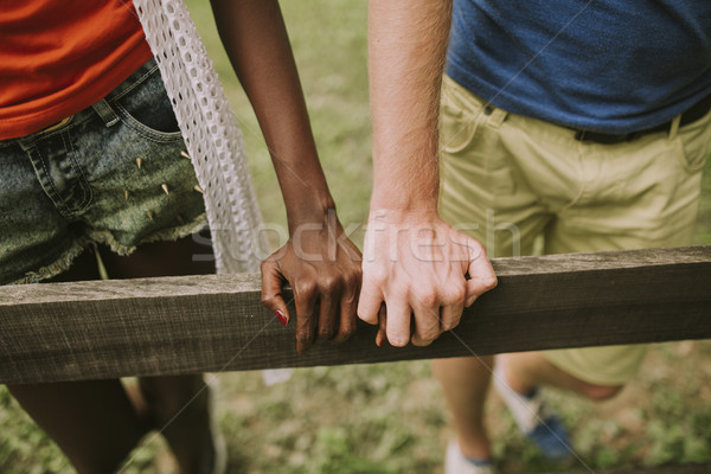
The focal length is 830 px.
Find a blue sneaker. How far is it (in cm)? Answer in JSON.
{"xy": [535, 418], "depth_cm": 175.6}
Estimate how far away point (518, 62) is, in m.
1.213
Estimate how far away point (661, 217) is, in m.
1.294
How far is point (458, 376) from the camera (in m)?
1.535
